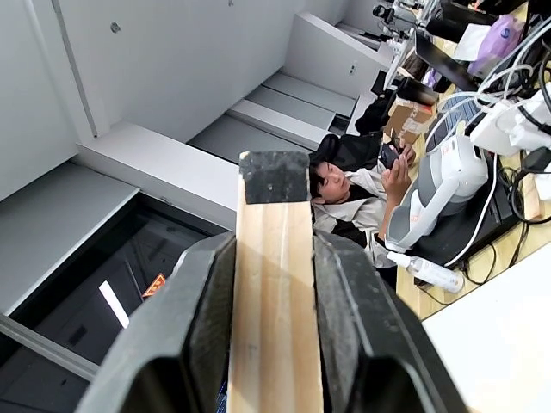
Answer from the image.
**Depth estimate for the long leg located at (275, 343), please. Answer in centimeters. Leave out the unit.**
8

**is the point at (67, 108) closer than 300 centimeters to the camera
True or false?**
True

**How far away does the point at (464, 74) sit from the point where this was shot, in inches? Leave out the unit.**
29

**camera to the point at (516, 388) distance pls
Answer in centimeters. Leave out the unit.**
31

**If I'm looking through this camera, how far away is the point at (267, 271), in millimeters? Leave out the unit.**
86

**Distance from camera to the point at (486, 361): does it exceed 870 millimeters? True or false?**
False

